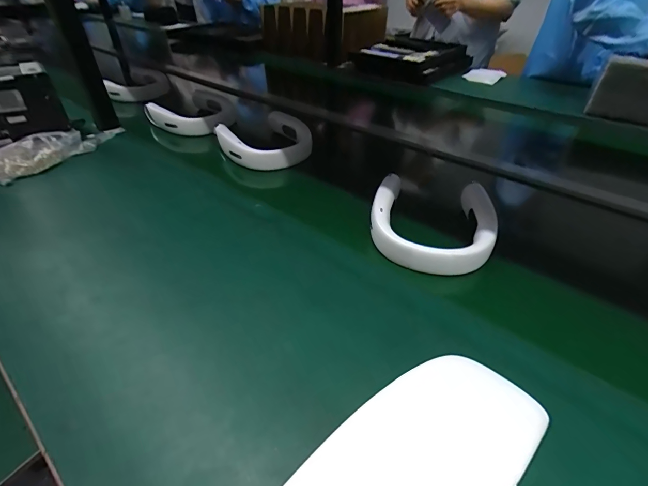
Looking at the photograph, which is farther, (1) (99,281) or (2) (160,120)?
(2) (160,120)

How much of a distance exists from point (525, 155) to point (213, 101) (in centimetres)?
117.6

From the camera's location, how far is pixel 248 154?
2.277 feet

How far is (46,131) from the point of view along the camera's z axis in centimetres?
66.6

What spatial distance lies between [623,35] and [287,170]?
1082 mm

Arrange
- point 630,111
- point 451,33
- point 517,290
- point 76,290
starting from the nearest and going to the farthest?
point 76,290, point 517,290, point 630,111, point 451,33

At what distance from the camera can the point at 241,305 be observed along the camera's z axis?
1.519ft

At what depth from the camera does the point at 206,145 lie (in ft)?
2.810

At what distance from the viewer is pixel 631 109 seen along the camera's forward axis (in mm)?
939

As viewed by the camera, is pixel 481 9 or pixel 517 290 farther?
pixel 481 9

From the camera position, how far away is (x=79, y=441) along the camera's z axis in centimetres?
30.3

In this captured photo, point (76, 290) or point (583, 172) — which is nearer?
point (76, 290)

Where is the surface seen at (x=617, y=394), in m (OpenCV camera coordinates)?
(0.287, 0.148, 0.337)

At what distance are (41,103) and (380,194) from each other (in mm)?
716

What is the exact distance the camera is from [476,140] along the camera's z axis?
1749mm

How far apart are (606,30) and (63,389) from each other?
1528 mm

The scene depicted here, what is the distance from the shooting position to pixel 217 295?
1.521 ft

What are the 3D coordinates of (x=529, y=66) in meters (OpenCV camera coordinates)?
(0.812, -0.696, 1.359)

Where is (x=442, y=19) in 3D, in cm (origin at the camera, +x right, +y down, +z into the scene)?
(51.2, -96.8, 149.6)

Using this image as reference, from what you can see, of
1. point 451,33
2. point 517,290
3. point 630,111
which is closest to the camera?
point 517,290

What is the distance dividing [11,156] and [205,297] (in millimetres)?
528

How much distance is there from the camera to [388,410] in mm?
111

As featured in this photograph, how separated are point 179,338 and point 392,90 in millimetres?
1520
